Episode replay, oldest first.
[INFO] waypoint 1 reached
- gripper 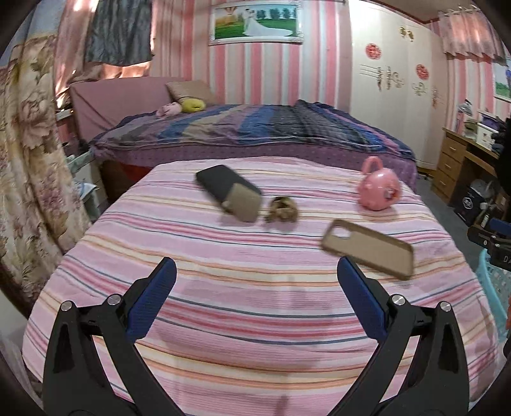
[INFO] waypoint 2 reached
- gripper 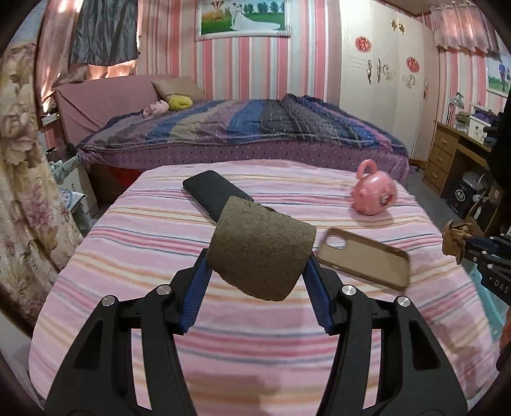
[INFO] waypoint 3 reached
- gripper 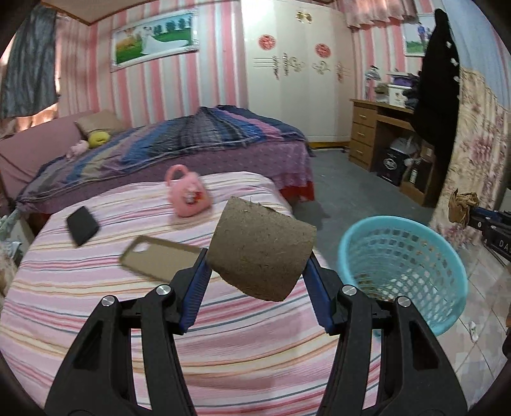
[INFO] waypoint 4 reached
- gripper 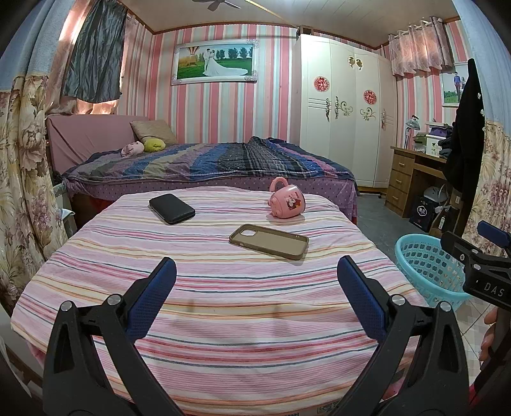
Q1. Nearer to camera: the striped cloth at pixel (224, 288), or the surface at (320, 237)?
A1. Between the surface at (320, 237) and the striped cloth at pixel (224, 288), the nearer to the camera turns out to be the striped cloth at pixel (224, 288).

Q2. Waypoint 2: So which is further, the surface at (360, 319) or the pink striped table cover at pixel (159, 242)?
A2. Comparing how far the surface at (360, 319) and the pink striped table cover at pixel (159, 242) are from the camera, the farther is the pink striped table cover at pixel (159, 242).

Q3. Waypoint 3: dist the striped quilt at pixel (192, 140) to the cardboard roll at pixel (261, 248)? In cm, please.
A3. The cardboard roll at pixel (261, 248) lies at a distance from the striped quilt at pixel (192, 140) of about 95.3 centimeters.

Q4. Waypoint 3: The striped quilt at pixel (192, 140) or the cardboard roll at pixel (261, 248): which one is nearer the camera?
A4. Of the striped quilt at pixel (192, 140) and the cardboard roll at pixel (261, 248), nearest the camera position is the cardboard roll.

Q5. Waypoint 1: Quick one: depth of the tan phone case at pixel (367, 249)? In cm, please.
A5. Measured from the camera, the tan phone case at pixel (367, 249) is 25.0 centimeters away.

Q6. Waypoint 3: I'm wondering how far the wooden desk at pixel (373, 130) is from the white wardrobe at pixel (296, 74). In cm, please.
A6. The real-world distance between the white wardrobe at pixel (296, 74) and the wooden desk at pixel (373, 130) is approximately 115.4 centimeters.

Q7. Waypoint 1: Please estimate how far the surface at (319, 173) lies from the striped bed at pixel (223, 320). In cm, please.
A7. The distance of the surface at (319, 173) from the striped bed at pixel (223, 320) is about 37.3 centimeters.

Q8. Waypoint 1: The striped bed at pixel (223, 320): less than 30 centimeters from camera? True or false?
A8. true

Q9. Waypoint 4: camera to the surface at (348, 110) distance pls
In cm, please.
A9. Relative to the camera, the surface at (348, 110) sits at a depth of 220.0 centimeters.

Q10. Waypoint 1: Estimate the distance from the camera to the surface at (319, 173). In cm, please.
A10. The surface at (319, 173) is at a depth of 44.0 centimeters.

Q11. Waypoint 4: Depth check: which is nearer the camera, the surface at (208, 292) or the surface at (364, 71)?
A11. Of the surface at (364, 71) and the surface at (208, 292), the one nearer the lens is the surface at (208, 292).

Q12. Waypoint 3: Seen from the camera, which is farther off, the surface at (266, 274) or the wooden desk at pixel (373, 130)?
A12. When the surface at (266, 274) and the wooden desk at pixel (373, 130) are compared by camera distance, the farther is the wooden desk at pixel (373, 130).

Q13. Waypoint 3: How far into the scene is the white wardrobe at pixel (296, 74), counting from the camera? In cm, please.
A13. The white wardrobe at pixel (296, 74) appears at a camera distance of 200.6 centimeters.

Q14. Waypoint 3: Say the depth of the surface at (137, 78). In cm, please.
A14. Along the camera's viewing axis, the surface at (137, 78) is 201.3 centimeters out.

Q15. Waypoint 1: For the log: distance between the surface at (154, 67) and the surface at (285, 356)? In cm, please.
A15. The Euclidean distance from the surface at (154, 67) to the surface at (285, 356) measures 278.3 centimeters.

